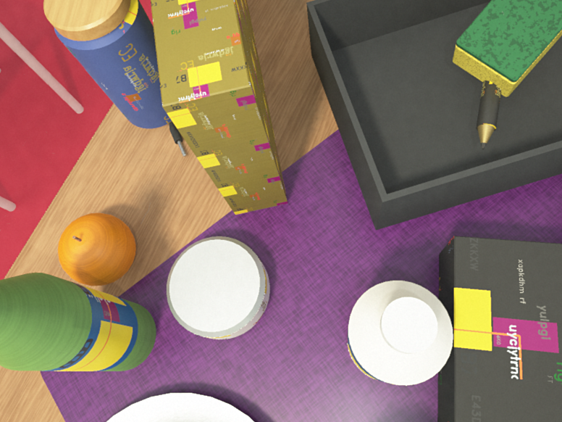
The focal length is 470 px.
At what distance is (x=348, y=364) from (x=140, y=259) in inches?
8.38

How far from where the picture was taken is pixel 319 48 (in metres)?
0.432

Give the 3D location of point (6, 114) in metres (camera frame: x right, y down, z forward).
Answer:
(-0.933, -0.328, 1.598)

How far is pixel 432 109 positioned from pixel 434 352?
0.844 feet

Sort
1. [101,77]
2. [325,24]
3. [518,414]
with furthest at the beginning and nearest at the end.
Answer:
[325,24]
[101,77]
[518,414]

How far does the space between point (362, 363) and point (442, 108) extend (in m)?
0.270

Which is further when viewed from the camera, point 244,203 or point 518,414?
point 244,203

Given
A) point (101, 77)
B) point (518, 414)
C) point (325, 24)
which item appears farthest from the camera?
point (325, 24)

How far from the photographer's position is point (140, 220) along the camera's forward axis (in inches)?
18.01

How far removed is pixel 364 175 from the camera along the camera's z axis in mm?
397

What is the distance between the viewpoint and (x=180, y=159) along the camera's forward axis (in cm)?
47.4

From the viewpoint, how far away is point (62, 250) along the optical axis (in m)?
0.396

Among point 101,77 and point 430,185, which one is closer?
point 430,185

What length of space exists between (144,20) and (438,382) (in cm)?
37.6

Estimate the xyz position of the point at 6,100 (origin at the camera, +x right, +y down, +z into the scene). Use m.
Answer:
(-0.944, -0.379, 1.617)

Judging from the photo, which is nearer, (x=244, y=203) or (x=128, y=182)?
(x=244, y=203)

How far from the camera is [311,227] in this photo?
0.434 m

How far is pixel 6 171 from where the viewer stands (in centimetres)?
152.4

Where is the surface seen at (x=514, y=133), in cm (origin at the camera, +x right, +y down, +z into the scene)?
(21.6, -7.1, 43.6)

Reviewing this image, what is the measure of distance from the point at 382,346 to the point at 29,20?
6.262ft

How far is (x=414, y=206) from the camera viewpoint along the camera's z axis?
15.29 inches

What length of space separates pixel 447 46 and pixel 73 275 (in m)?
0.414

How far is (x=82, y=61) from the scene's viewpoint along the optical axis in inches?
15.17
